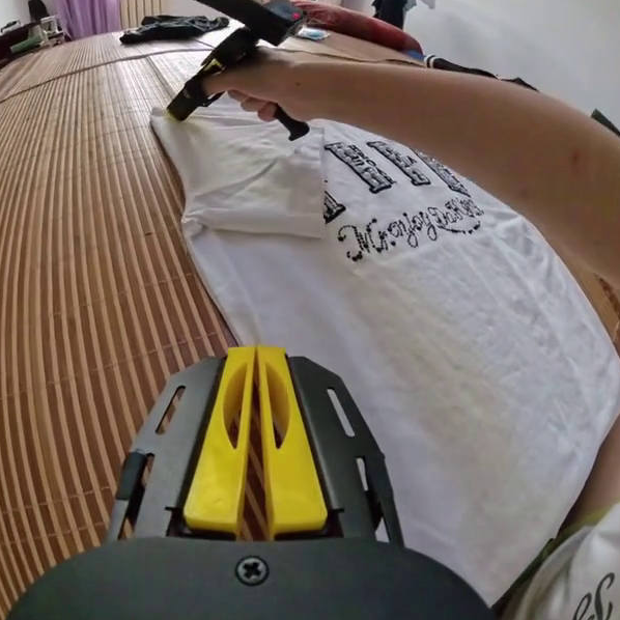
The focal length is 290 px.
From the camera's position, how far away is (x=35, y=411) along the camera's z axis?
211mm

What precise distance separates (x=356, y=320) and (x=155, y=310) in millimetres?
256

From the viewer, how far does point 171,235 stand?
1.282 feet

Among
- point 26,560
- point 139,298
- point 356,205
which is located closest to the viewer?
point 26,560

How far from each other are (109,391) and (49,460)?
103 millimetres

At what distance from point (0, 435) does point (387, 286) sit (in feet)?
1.770

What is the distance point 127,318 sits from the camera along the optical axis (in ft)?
1.004

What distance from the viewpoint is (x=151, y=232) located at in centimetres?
38.4

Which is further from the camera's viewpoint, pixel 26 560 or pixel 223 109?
pixel 223 109

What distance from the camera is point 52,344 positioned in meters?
0.256

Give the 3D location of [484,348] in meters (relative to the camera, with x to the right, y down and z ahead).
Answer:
(0.277, 0.052, 0.423)

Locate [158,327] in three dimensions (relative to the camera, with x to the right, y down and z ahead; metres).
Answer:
(-0.177, 0.017, 0.313)

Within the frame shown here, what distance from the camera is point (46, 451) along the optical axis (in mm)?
194

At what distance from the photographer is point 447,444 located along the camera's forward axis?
328mm

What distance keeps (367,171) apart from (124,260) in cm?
49.3

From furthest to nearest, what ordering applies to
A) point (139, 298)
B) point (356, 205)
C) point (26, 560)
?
point (356, 205)
point (139, 298)
point (26, 560)

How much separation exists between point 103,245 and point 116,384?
0.710 feet

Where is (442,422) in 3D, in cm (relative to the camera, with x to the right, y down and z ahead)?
(17.3, 13.5, 34.1)

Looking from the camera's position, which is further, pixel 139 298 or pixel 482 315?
pixel 482 315

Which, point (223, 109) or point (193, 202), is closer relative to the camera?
point (193, 202)

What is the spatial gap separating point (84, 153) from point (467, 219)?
32.69 inches

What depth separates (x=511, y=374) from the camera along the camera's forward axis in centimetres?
41.5

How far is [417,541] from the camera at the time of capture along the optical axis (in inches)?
10.17
